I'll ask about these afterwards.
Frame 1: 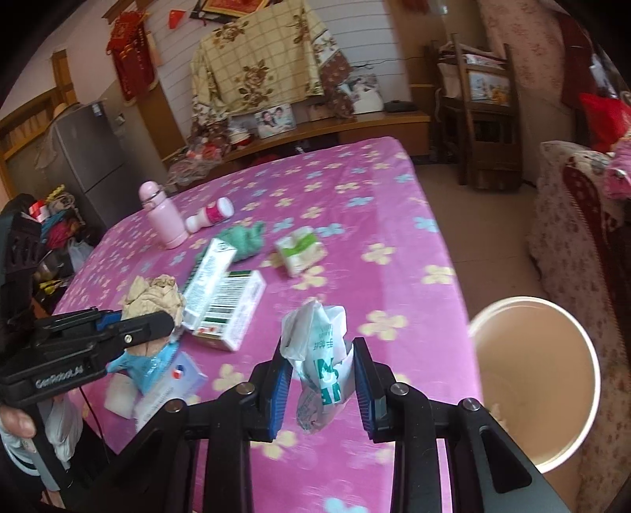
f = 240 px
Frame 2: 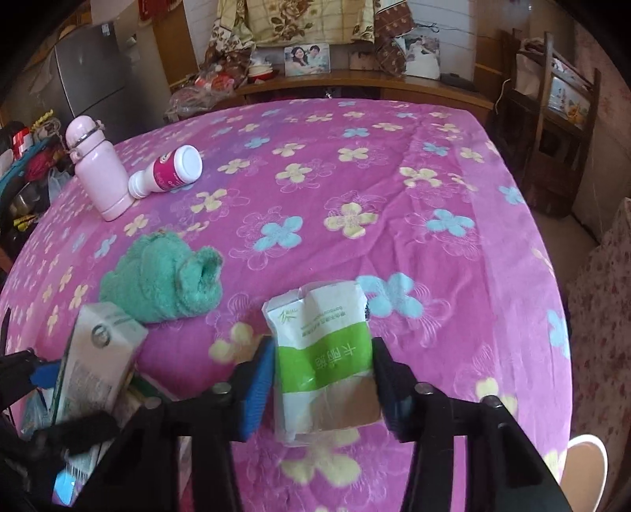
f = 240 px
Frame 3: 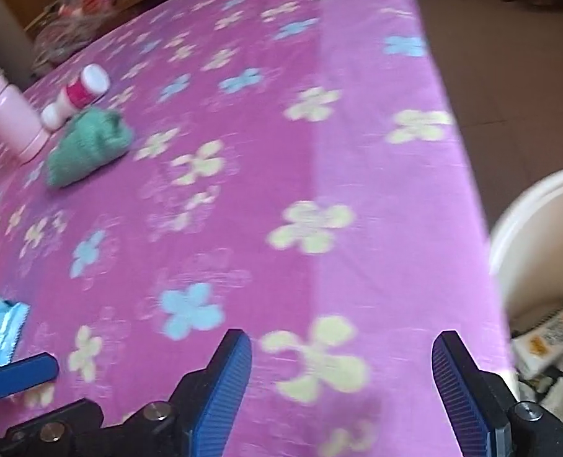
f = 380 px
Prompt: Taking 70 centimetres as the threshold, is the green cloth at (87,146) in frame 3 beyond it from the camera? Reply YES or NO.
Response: NO

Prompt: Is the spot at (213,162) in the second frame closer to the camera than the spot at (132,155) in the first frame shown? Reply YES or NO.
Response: YES

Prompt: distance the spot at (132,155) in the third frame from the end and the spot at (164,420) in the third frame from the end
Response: 266.3 centimetres

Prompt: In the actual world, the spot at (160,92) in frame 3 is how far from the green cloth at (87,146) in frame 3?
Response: 11.7 centimetres

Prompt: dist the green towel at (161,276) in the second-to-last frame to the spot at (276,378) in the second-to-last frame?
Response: 8.4 centimetres

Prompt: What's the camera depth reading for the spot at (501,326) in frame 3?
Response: 14.2 centimetres

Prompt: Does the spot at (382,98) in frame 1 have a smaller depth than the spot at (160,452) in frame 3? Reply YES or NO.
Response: NO

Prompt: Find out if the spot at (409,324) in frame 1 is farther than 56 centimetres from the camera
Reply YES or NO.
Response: NO

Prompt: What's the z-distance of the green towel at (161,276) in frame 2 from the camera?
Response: 11.5 centimetres

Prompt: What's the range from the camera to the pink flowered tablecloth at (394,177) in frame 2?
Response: 22.0 centimetres

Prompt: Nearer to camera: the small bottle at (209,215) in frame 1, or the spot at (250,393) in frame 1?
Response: the spot at (250,393) in frame 1

